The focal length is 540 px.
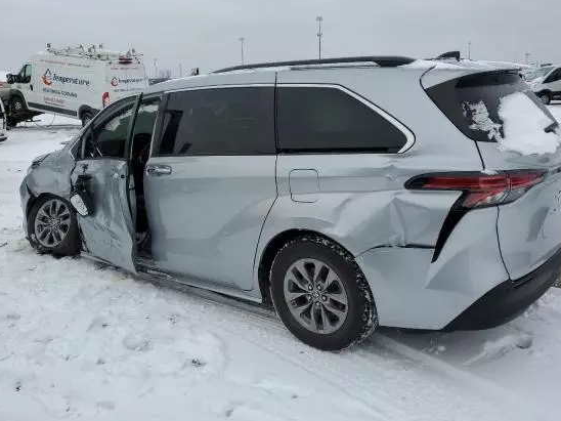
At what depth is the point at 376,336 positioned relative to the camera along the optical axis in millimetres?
3745

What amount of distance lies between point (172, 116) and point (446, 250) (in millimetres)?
2426

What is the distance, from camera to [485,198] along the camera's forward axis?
9.35ft

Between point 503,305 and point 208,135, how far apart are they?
2.35 m

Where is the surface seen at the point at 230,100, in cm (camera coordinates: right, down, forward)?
(-36, -81, 397)

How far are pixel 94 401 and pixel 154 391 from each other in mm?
331

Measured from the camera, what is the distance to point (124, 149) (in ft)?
15.1

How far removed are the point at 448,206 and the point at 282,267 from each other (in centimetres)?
122

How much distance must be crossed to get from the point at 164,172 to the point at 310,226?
4.71 ft

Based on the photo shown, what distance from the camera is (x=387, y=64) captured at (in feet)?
11.0

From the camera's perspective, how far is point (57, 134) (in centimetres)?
1753

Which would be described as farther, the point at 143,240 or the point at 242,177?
the point at 143,240

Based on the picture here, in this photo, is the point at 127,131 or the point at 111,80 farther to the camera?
the point at 111,80

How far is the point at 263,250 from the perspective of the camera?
370 centimetres

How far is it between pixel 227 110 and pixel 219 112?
2.9 inches

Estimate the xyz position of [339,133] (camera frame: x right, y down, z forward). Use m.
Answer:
(0.37, -0.48, 3.35)

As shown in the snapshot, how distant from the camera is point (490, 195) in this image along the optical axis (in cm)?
285

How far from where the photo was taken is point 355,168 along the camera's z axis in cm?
320

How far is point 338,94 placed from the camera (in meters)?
3.40

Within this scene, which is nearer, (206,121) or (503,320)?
(503,320)

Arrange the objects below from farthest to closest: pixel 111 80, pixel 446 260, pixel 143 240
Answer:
pixel 111 80 > pixel 143 240 > pixel 446 260

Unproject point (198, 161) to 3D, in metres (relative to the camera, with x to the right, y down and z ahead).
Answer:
(-0.61, -0.37, 4.01)

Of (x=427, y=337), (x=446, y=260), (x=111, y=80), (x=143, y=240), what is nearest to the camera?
(x=446, y=260)
